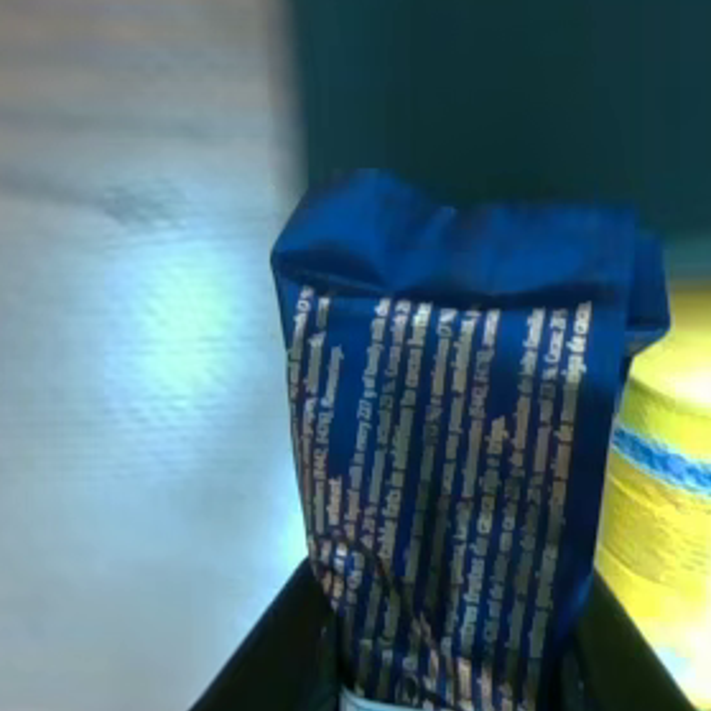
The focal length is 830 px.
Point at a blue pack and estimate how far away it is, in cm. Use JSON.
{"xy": [472, 317], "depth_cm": 7.1}
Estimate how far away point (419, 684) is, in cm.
7.4
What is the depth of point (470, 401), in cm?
7.1
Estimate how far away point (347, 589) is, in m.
0.075
